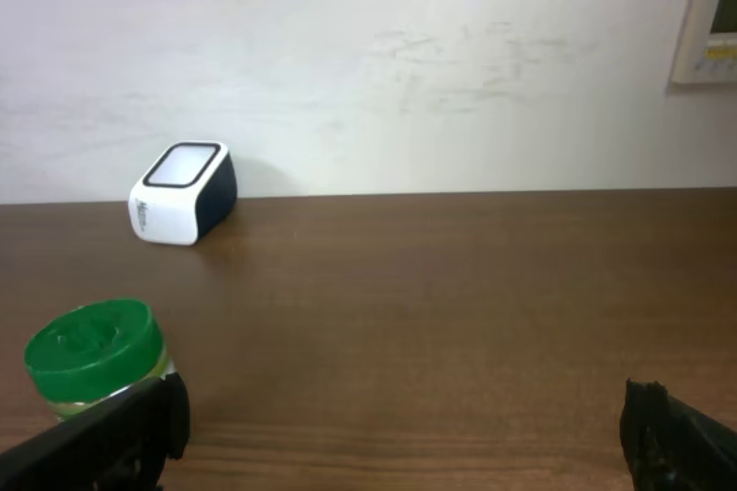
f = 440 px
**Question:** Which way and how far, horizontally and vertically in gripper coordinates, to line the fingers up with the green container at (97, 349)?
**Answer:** Left 16.4 cm; down 8.3 cm

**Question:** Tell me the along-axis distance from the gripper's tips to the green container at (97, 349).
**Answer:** About 12.4 cm

